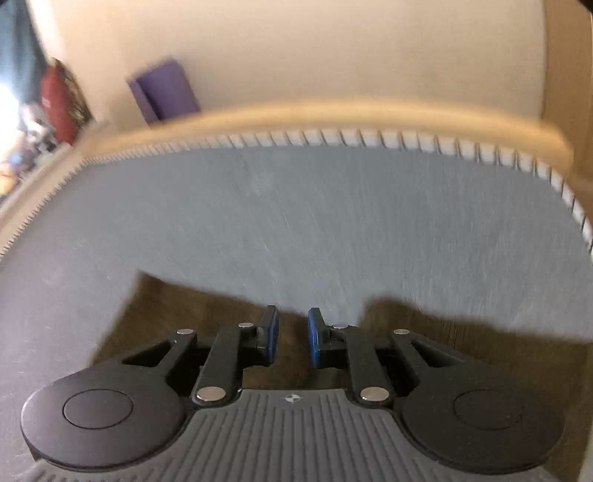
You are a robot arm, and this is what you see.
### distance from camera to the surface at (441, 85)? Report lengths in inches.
22.0 in.

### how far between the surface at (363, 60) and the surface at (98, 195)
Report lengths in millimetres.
799 mm.

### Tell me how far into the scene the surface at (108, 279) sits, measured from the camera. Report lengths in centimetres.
35.3 cm.

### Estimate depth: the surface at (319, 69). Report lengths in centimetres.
66.7 cm.

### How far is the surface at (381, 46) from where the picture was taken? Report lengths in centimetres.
54.6 cm.

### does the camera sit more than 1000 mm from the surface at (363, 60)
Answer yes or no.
No.

